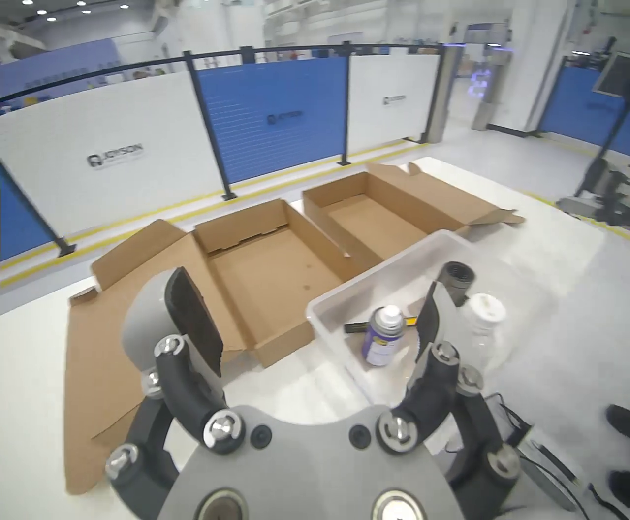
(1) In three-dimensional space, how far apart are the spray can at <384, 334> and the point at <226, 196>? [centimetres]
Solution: 249.0 cm
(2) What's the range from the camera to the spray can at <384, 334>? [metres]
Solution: 0.276 m
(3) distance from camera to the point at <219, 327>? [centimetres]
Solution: 32.4 cm
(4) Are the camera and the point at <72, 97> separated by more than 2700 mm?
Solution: no
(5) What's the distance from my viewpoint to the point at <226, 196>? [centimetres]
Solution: 241.7 cm
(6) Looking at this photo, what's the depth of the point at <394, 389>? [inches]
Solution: 12.6 in
